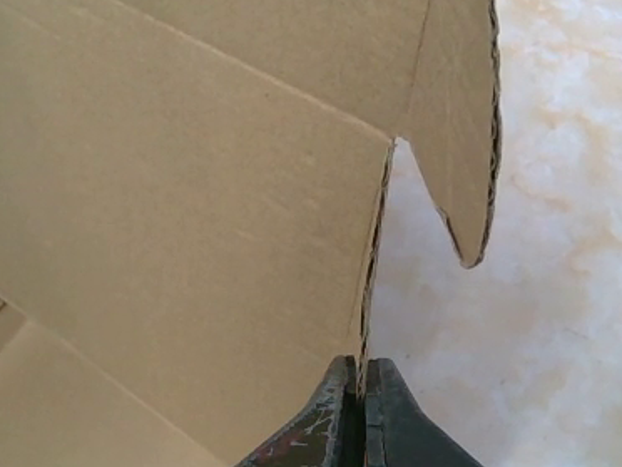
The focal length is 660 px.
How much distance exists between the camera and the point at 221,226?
0.657 feet

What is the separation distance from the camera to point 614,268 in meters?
0.35

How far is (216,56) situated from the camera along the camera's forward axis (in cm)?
17.1

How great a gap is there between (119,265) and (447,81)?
0.534 feet

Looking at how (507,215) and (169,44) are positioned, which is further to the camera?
(507,215)

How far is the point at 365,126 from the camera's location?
0.489 feet

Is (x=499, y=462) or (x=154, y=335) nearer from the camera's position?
(x=154, y=335)

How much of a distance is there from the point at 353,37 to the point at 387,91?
13 millimetres

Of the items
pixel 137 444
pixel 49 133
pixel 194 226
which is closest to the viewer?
pixel 194 226

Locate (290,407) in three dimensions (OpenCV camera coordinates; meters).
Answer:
(-0.007, 0.058, 0.217)

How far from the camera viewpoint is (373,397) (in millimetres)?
114

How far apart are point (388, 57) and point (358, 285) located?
0.06 metres

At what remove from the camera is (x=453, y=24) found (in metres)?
0.12

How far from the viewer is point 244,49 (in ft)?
0.54

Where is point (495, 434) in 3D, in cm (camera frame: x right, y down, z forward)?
(9.8, 10.6, 33.2)

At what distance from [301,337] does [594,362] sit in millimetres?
212

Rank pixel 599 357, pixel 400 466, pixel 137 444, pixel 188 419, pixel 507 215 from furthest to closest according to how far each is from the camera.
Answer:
pixel 507 215 → pixel 599 357 → pixel 137 444 → pixel 188 419 → pixel 400 466

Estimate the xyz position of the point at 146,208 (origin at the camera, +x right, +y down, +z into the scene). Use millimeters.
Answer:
(-53, -8, 222)

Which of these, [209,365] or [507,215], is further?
[507,215]

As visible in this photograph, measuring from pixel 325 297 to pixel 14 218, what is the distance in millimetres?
164

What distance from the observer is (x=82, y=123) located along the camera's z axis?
0.736 ft

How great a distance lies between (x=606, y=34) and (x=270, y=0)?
33.6 cm

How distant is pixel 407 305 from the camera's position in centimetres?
36.8
